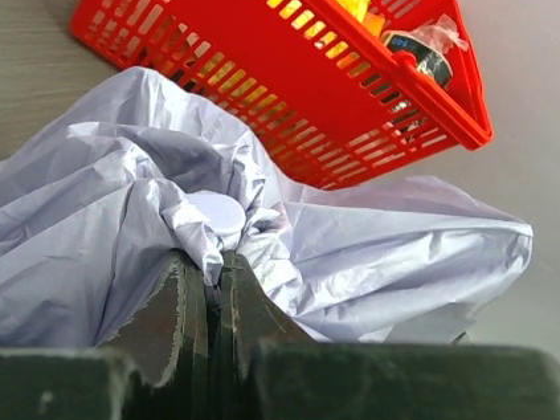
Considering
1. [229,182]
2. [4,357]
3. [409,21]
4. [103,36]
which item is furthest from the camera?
[409,21]

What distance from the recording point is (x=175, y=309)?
96mm

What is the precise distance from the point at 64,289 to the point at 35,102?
14.87 inches

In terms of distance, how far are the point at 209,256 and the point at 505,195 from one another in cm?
71.3

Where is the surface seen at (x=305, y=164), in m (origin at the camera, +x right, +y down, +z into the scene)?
(0.030, -0.056, 0.649)

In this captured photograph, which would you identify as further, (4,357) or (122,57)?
(122,57)

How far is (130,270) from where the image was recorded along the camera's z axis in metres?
0.147

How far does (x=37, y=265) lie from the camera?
15.7cm

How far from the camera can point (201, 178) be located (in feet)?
0.557

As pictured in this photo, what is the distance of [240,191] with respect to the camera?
0.527 feet

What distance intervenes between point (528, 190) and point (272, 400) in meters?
0.784

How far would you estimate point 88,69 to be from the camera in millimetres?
536

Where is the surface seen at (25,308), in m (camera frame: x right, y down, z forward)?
(-0.082, 0.032, 0.161)

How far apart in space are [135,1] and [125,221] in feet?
1.332

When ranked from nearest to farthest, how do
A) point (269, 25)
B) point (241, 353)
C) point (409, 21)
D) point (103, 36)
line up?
1. point (241, 353)
2. point (269, 25)
3. point (103, 36)
4. point (409, 21)

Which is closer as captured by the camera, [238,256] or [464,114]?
[238,256]

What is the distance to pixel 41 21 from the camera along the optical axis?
0.518 m

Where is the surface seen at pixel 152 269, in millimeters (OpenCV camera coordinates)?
(-36, 17, 143)

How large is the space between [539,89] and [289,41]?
38.9 centimetres

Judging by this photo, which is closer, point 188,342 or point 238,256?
point 188,342

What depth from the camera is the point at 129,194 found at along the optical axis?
153mm

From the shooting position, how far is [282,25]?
48.8 cm

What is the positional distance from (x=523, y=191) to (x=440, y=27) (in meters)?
0.272
